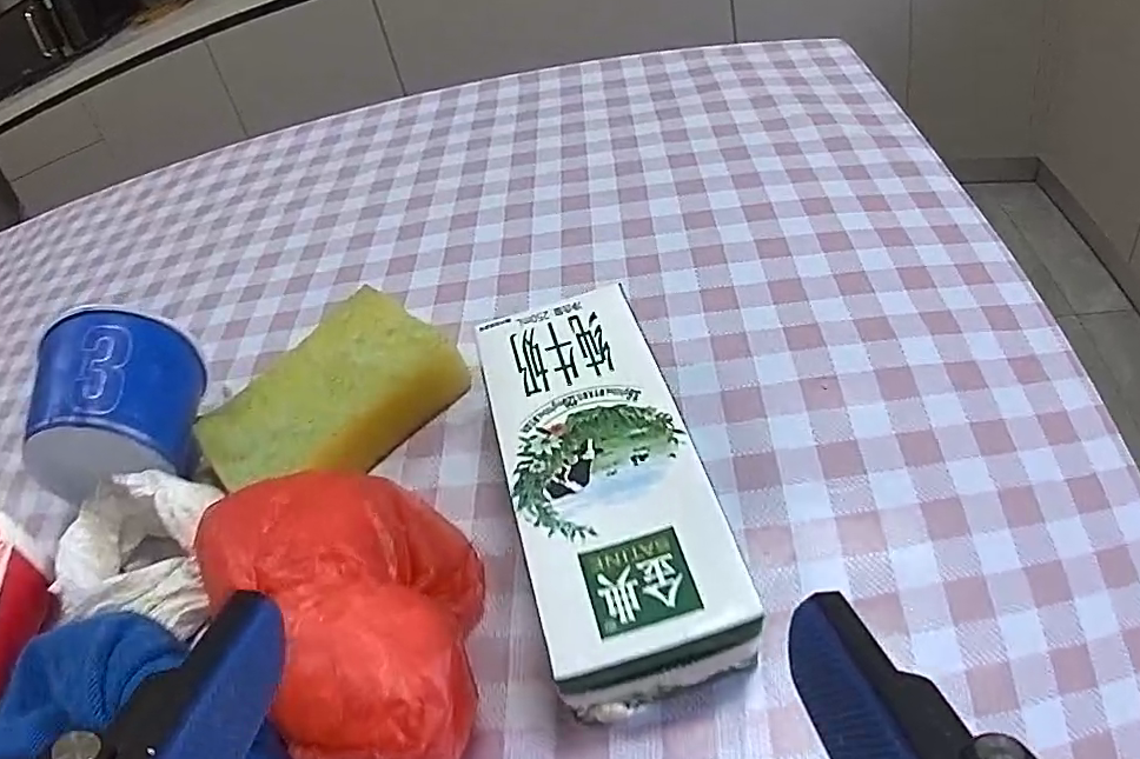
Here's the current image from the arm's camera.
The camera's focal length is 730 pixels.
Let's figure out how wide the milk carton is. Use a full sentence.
To grasp the milk carton, the gripper must open about 5.2 cm.
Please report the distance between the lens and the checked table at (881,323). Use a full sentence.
The camera is separated from the checked table by 26.1 cm.
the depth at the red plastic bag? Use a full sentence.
Along the camera's viewing axis, the red plastic bag is 17.5 cm out.
